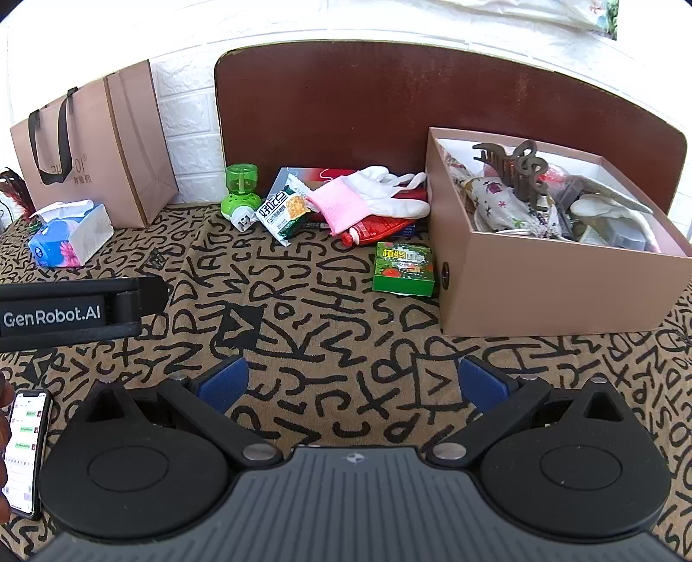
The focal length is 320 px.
Operator: Camera distance of pixel <581, 394>, in cm?
Robot: Approx. 7.0 cm.
Operator: What distance separates pixel <574, 254> from the camera, in cm?
Robot: Approx. 20.5 cm.
Operator: How much farther than pixel <490, 190> is pixel <99, 238> from the camera, in cm?
Robot: Approx. 8.5 cm.
Operator: pixel <440, 325> further from lens than pixel <254, 212>
Robot: No.
Operator: Need depth of pixel <374, 263> from the camera. [cm]
Robot: Approx. 32.7 cm.
